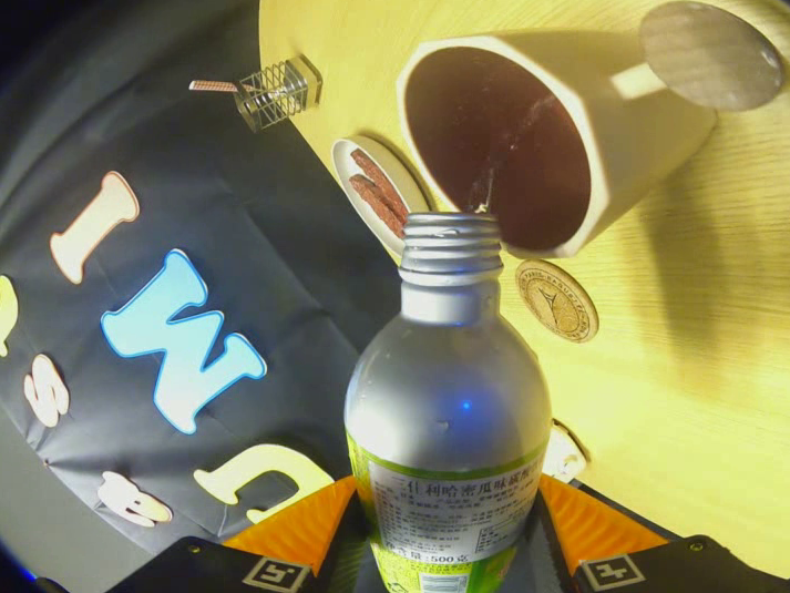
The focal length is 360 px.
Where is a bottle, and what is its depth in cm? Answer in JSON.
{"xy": [449, 394], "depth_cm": 8.7}
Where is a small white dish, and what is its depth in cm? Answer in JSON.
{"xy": [345, 144], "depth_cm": 39.7}
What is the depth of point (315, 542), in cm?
8.7
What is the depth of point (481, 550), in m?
0.102
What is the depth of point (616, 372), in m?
0.373
